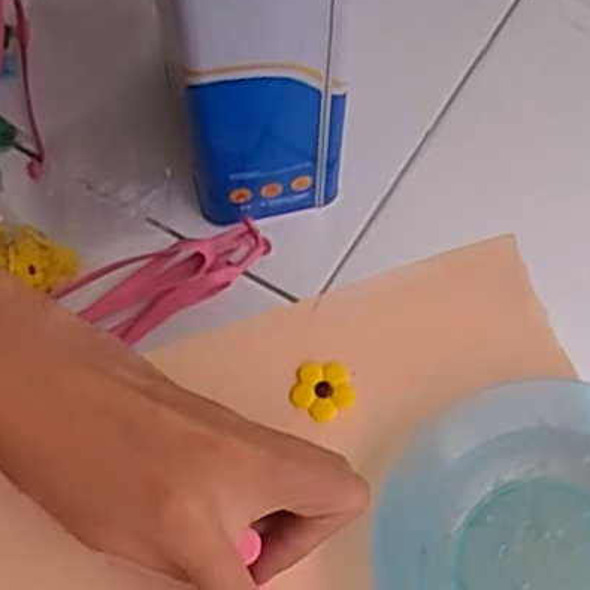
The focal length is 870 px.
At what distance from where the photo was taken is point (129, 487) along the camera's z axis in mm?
252

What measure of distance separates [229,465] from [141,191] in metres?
0.387

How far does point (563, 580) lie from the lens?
0.302 m

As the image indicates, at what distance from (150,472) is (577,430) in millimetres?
161

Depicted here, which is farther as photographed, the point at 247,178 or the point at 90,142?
the point at 90,142

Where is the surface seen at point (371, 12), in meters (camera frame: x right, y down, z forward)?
(0.068, -0.246, 0.798)

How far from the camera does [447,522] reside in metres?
0.302

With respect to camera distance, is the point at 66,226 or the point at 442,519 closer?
the point at 442,519

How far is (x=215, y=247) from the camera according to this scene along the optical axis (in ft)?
1.991

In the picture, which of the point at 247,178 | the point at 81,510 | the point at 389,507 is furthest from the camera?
the point at 247,178

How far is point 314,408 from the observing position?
0.333 metres

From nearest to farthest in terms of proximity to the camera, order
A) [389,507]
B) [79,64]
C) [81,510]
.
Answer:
[81,510]
[389,507]
[79,64]

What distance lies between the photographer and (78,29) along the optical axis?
27.05 inches

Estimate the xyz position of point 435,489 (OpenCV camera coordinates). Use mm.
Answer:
(50, 69, 302)

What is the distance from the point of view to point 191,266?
1.992 feet

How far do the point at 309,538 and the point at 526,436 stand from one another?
0.315ft

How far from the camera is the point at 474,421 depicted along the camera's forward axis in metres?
0.310

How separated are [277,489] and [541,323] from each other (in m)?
0.150

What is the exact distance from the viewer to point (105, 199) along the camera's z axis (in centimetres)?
62.2

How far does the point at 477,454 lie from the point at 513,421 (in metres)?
0.019

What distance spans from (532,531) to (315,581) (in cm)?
8.2

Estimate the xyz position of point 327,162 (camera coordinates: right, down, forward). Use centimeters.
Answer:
(2.3, -9.0, 61.7)

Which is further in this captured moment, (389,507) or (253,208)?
(253,208)
